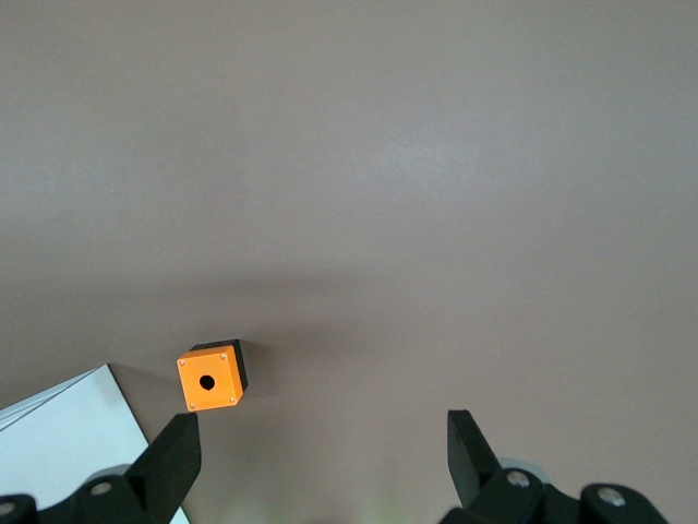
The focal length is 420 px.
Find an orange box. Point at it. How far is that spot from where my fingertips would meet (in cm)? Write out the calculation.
Where the fingertips would meet: at (323, 417), depth ≈ 16.4 cm
Orange box: at (212, 368), depth ≈ 58.0 cm
Ahead = object depth − fingertip depth = 58.0 − 16.4 = 41.6 cm
Right of the fingertips ≈ -18.1 cm
Down from the fingertips ≈ 8.4 cm
Distance = √(ahead² + right² + down²) = √(41.6² + (-18.1)² + 8.4²) = 46.1 cm
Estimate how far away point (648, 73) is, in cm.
57.1
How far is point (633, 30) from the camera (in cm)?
56.4
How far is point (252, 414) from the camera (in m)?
0.655
